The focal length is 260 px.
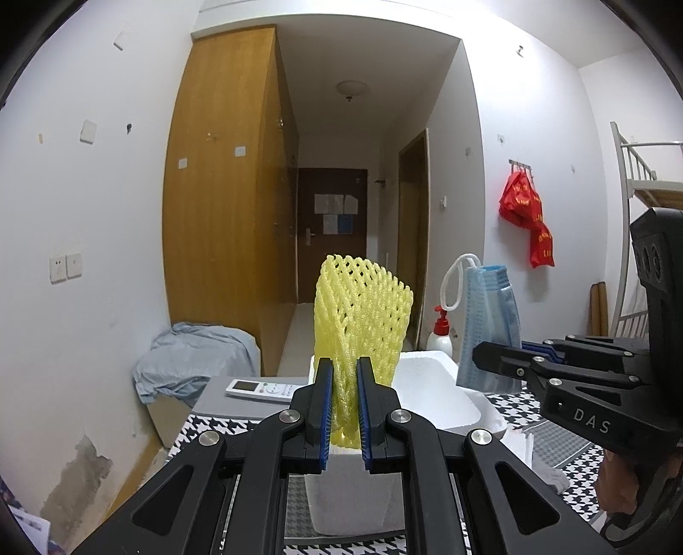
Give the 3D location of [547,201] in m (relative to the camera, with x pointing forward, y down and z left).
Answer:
(1.299, -0.651, -1.382)

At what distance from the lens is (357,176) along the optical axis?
367.8cm

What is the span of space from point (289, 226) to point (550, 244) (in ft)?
8.54

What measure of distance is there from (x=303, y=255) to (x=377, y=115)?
2269 mm

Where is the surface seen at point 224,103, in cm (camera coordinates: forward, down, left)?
(109.4, -111.8, 68.5)

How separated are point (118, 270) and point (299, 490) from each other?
3.876 ft

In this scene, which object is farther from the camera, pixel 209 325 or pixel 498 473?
pixel 209 325

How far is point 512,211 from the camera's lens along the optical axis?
121.9 centimetres

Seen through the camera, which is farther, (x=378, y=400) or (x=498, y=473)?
(x=378, y=400)

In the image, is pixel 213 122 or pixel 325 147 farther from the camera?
pixel 325 147

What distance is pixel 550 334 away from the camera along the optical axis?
1533 millimetres

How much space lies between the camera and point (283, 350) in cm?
240.7

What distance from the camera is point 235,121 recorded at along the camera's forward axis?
1.14 metres

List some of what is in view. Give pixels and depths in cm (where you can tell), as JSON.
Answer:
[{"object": "white foam box", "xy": [444, 397]}, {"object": "yellow foam net sleeve", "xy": [363, 316]}, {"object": "mask", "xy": [491, 325], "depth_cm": 14.8}, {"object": "white remote", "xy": [261, 389], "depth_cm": 49.3}]

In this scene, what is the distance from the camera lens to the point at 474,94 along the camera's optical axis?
1124 mm

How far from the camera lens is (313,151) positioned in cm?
352.8

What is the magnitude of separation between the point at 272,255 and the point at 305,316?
1629 mm

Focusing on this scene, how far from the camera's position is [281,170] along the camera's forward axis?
2.05 metres
